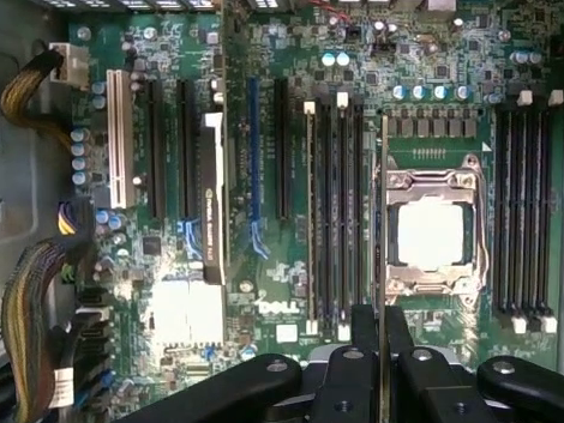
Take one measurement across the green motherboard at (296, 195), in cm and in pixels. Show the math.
Actual size ≈ 30.6 cm
Opposite edges: (96, 215), (562, 169)
Size in pixels = √((562 - 96)² + (215 - 169)²) = 468 px
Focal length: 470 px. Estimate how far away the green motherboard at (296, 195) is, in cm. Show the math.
Distance = focal length × actual size / size in pixels = 470 × 30.6 / 468 = 30.7 cm
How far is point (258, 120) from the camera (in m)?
0.307
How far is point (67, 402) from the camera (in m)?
0.263
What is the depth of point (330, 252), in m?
0.311
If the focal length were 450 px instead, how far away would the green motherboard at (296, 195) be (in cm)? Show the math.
Distance = focal length × actual size / size in pixels = 450 × 30.6 / 468 = 29.4 cm
